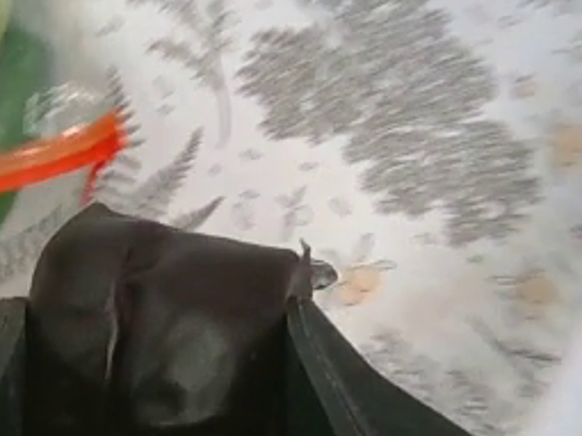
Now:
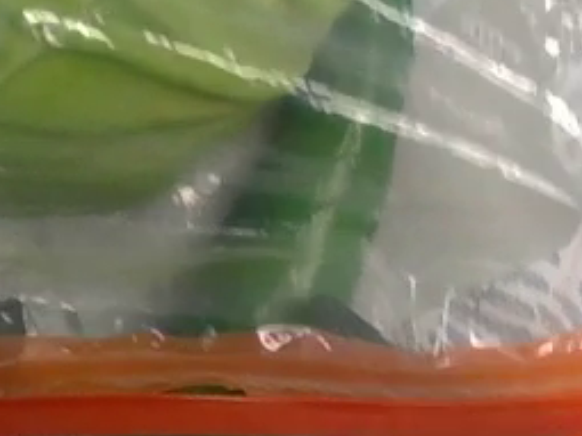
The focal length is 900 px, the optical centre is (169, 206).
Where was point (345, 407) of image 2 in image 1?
on the gripper
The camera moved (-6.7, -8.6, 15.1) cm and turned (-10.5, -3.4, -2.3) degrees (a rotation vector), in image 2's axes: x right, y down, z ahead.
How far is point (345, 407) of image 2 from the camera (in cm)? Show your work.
Match in image 1: it moves with the camera, so can't triangulate
Depth ≈ 10.2 cm
